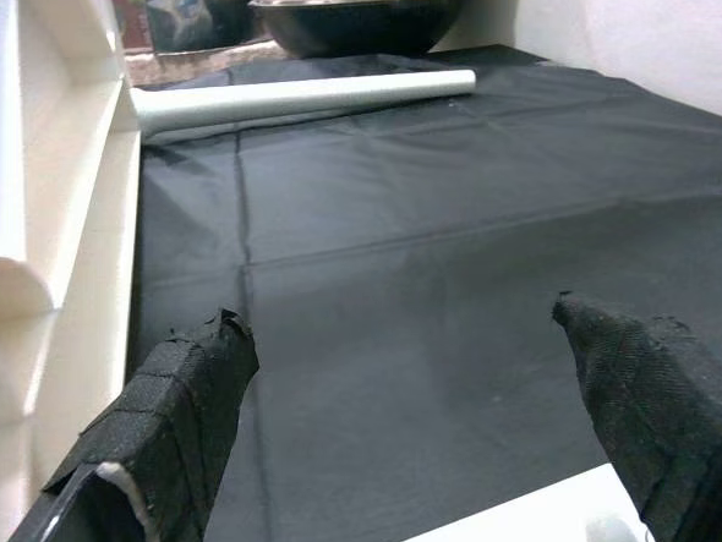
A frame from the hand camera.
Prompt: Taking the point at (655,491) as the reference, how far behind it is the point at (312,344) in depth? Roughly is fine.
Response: 0.19m behind.

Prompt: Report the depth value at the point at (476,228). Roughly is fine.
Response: Around 0.36m.

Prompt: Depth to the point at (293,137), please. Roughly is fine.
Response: Somewhere near 0.54m.

